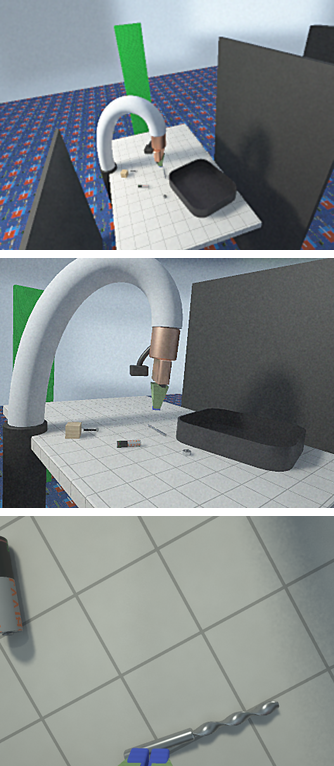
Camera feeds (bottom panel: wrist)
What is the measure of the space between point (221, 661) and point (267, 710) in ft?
0.117

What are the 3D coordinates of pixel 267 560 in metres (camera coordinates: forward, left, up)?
(0.135, -0.055, 0.044)

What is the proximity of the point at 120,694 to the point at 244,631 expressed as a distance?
7.8 cm

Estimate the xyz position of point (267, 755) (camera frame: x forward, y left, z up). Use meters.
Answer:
(0.140, -0.057, -0.065)

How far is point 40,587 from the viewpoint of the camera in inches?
5.63

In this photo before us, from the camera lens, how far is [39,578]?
0.468 ft

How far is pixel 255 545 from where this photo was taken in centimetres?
13.5

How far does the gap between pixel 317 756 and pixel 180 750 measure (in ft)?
0.254

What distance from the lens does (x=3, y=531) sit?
14.3 centimetres

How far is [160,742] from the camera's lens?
137 millimetres

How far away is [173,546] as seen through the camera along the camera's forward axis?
137 mm

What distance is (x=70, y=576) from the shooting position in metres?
0.142

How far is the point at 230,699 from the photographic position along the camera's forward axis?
0.140 meters

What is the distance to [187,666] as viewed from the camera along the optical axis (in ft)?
0.460

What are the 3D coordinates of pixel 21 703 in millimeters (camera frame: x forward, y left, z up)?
(147, 83, -35)
